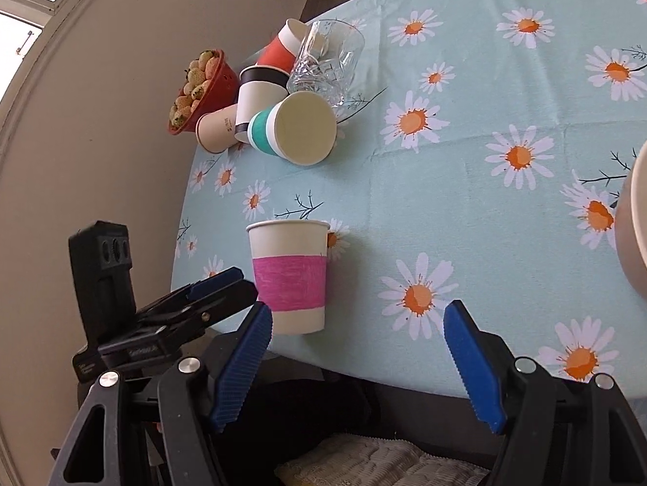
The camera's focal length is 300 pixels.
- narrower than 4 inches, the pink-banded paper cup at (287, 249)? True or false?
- True.
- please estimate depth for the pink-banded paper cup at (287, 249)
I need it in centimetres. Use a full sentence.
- The range from the camera to the pink-banded paper cup at (287, 249) is 23.0 centimetres.
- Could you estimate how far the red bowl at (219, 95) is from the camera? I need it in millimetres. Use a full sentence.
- Measured from the camera, the red bowl at (219, 95) is 444 millimetres away.
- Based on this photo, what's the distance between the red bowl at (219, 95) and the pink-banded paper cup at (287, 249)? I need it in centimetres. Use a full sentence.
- The estimated distance from the pink-banded paper cup at (287, 249) to the red bowl at (219, 95) is 37.8 centimetres.
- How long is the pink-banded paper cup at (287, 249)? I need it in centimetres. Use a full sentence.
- The overall length of the pink-banded paper cup at (287, 249) works out to 9.2 centimetres.
